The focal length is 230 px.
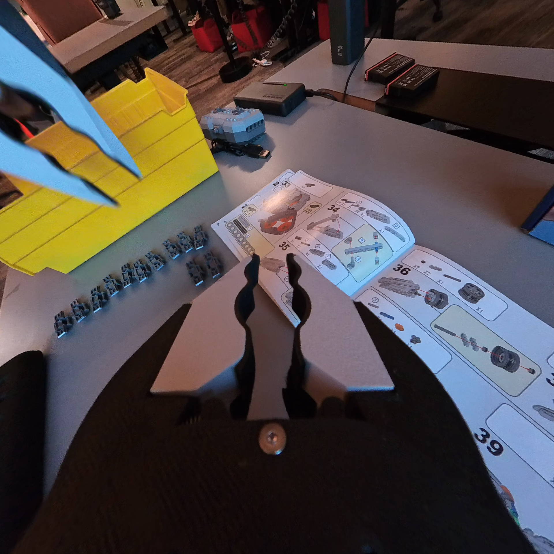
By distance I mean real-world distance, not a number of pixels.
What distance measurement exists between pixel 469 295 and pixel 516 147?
185 millimetres

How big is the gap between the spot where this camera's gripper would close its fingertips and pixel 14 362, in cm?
30.1

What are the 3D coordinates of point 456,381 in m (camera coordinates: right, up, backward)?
(0.111, -0.065, -0.143)

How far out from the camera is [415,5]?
7.003ft

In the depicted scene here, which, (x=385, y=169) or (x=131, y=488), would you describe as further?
(x=385, y=169)

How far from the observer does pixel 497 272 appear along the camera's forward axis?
170 mm

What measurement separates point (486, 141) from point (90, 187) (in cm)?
37.2

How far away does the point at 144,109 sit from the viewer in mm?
403

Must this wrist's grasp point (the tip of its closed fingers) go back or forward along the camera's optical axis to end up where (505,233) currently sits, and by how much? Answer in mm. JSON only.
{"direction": "forward", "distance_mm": 30}

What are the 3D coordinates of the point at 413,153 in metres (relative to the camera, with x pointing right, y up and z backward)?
(0.149, 0.135, -0.254)

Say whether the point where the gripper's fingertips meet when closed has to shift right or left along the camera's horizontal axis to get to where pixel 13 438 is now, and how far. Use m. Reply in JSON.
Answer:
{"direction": "left", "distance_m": 0.219}

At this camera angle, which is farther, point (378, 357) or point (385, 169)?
point (385, 169)

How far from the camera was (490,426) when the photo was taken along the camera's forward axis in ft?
0.43

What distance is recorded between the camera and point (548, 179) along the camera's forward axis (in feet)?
0.64

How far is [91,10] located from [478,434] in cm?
293.8

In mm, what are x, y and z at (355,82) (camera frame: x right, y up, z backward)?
(124, 308, -367)

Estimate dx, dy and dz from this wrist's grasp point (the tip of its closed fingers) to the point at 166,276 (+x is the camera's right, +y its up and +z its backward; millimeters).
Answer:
(-126, -13, -116)

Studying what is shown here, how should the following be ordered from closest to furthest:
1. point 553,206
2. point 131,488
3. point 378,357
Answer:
1. point 131,488
2. point 378,357
3. point 553,206

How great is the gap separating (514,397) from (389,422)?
0.449 feet

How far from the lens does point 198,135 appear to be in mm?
300

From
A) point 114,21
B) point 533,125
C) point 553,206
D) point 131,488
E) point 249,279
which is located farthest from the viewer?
point 114,21

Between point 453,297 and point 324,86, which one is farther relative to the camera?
point 324,86

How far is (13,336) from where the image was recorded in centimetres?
29.4

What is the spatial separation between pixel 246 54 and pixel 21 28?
367.6cm

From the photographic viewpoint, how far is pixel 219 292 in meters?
0.10

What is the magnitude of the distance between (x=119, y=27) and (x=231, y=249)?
1.54m

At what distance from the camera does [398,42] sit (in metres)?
0.39
